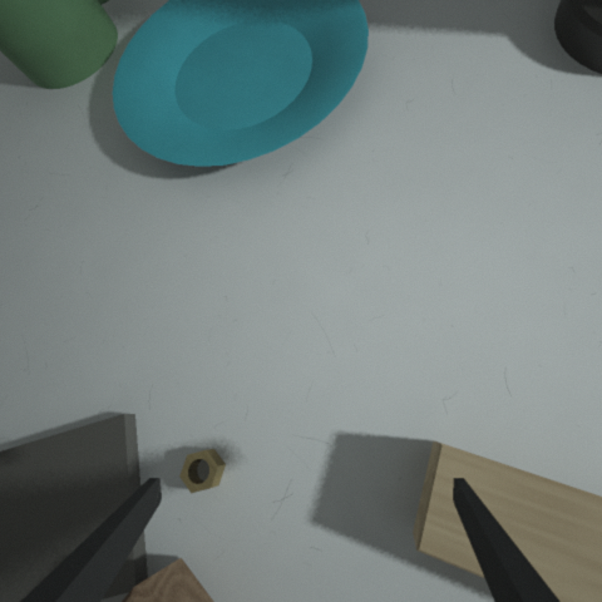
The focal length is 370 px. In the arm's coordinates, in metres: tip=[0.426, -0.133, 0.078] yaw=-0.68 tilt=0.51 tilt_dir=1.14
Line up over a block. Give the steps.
Block: pixel (571, 536)
Going straight down, the gripper lands at: (333, 467)
Error right in the image ≈ 0.082 m
Error up in the image ≈ -0.017 m
Image right, in the arm's axes = (cos(yaw), sin(yaw)) = (cos(-0.68), sin(-0.68)) = (0.778, -0.629)
Image up, in the arm's axes = (-sin(yaw), cos(yaw)) = (0.629, 0.778)
Move = error right × image right + error up × image up = 0.082 × (0.778, -0.629) + (-0.017) × (0.629, 0.778) = (0.053, -0.065) m
New position = tip + move = (0.426, -0.133) + (0.053, -0.065) = (0.479, -0.198) m
Length of the move = √(0.053² + (-0.065)²) = 0.084 m
Already lined up (within 0.02 m)? 0.084 ≥ 0.02, so no
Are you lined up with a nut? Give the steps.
Nut: pixel (192, 473)
Going straight down, the gripper lands at: (333, 467)
Error right in the image ≈ -0.064 m
Error up in the image ≈ -0.003 m
Image right, in the arm's axes = (cos(yaw), sin(yaw)) = (cos(-0.68), sin(-0.68)) = (0.778, -0.629)
Image up, in the arm's axes = (-sin(yaw), cos(yaw)) = (0.629, 0.778)
Move = error right × image right + error up × image up = -0.064 × (0.778, -0.629) + (-0.003) × (0.629, 0.778) = (-0.052, 0.038) m
New position = tip + move = (0.426, -0.133) + (-0.052, 0.038) = (0.374, -0.095) m
Length of the move = √((-0.052)² + 0.038²) = 0.064 m
Lined up (within 0.02 m)? 0.064 ≥ 0.02, so no
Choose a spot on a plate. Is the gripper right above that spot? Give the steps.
Plate: pixel (236, 75)
Going straight down, the gripper lands at: (333, 467)
Error right in the image ≈ -0.061 m
Error up in the image ≈ 0.238 m
Image right, in the arm's axes = (cos(yaw), sin(yaw)) = (cos(-0.68), sin(-0.68)) = (0.778, -0.629)
Image up, in the arm's axes = (-sin(yaw), cos(yaw)) = (0.629, 0.778)
Move = error right × image right + error up × image up = -0.061 × (0.778, -0.629) + 0.238 × (0.629, 0.778) = (0.102, 0.224) m
New position = tip + move = (0.426, -0.133) + (0.102, 0.224) = (0.528, 0.091) m
Length of the move = √(0.102² + 0.224²) = 0.246 m
Lined up (within 0.02 m)? 0.246 ≥ 0.02, so no
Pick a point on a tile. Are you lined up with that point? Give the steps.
Tile: pixel (58, 506)
Going straight down, the gripper lands at: (333, 467)
Error right in the image ≈ -0.126 m
Error up in the image ≈ -0.017 m
Image right, in the arm's axes = (cos(yaw), sin(yaw)) = (cos(-0.68), sin(-0.68)) = (0.778, -0.629)
Image up, in the arm's axes = (-sin(yaw), cos(yaw)) = (0.629, 0.778)
Move = error right × image right + error up × image up = -0.126 × (0.778, -0.629) + (-0.017) × (0.629, 0.778) = (-0.109, 0.066) m
New position = tip + move = (0.426, -0.133) + (-0.109, 0.066) = (0.317, -0.067) m
Length of the move = √((-0.109)² + 0.066²) = 0.127 m
Lined up (within 0.02 m)? 0.127 ≥ 0.02, so no
